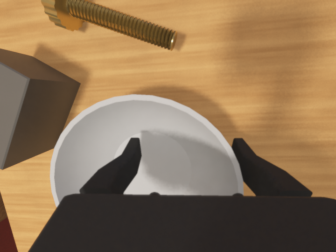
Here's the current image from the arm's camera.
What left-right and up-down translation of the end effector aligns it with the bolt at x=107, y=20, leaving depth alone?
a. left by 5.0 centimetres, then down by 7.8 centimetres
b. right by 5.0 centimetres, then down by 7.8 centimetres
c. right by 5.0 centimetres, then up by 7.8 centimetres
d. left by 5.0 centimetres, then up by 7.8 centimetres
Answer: d
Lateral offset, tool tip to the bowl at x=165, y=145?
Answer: left by 1.5 centimetres
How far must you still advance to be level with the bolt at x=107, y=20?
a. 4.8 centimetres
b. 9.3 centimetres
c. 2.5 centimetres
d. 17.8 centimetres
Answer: c
